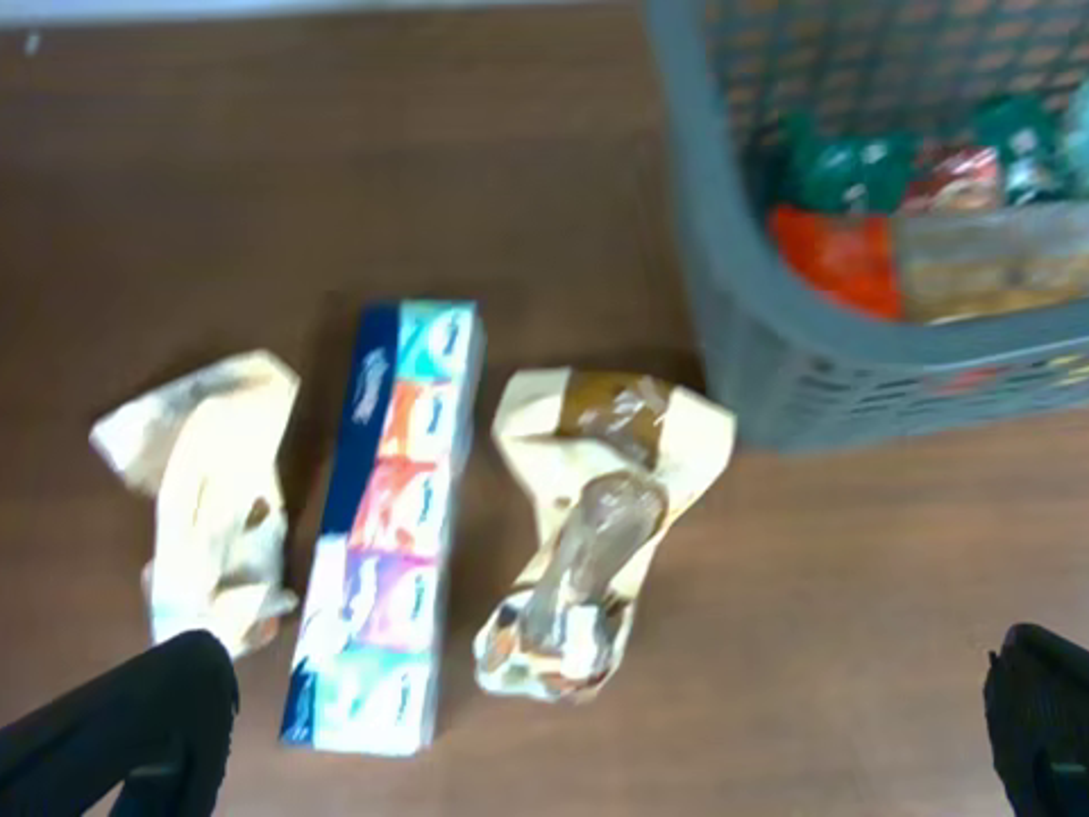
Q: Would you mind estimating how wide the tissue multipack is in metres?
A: Approximately 0.072 m.
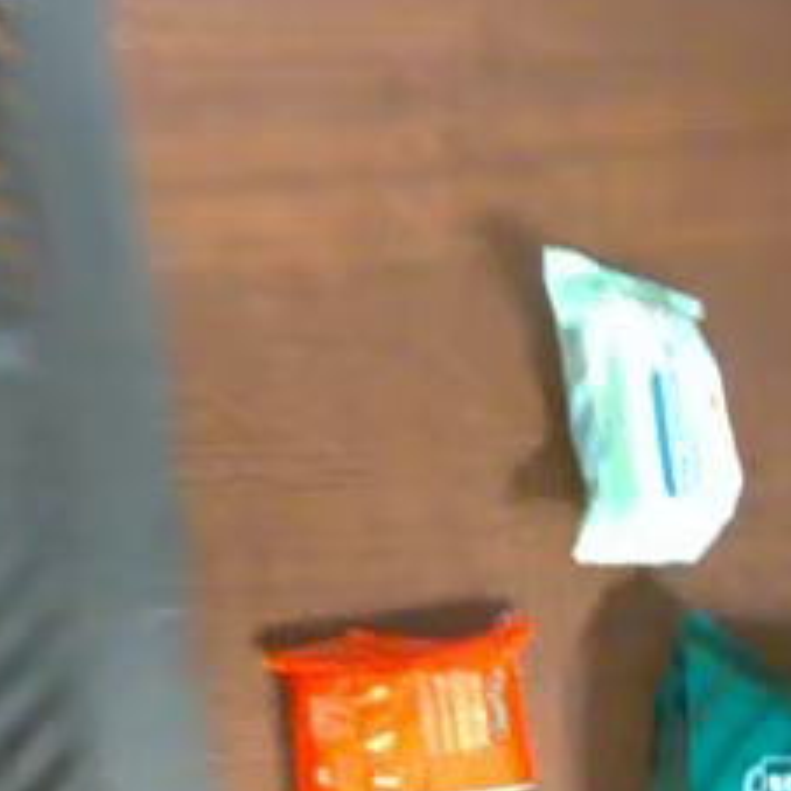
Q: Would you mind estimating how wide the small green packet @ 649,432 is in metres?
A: Approximately 0.057 m.
